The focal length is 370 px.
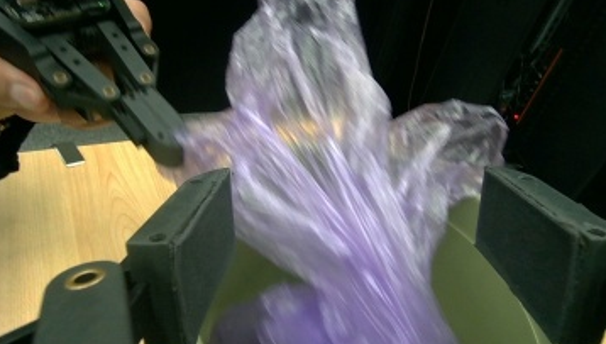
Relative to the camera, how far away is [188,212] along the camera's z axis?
7.5 cm

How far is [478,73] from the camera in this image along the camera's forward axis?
4.894 ft

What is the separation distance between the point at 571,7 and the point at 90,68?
2.107 m

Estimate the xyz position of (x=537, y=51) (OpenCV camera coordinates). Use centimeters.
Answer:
(118.0, -60.5, 175.7)

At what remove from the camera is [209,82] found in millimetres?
1455

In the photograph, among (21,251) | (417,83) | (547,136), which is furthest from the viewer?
(547,136)

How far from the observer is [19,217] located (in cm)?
39.8

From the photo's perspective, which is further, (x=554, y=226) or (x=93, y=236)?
(x=93, y=236)

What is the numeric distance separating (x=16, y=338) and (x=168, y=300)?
0.83 inches

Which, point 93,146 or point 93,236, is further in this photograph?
point 93,146

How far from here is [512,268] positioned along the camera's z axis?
84 mm

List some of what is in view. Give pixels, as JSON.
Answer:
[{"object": "crinkled purple plastic bag", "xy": [330, 178]}]

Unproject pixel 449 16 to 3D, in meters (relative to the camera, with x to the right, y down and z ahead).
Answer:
(0.595, -0.633, 1.438)

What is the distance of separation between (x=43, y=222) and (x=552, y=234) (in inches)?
18.15

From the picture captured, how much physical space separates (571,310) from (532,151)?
2.152 meters

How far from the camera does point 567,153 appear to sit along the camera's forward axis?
1624 mm

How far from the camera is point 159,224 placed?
7.1 centimetres

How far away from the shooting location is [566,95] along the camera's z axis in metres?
1.669
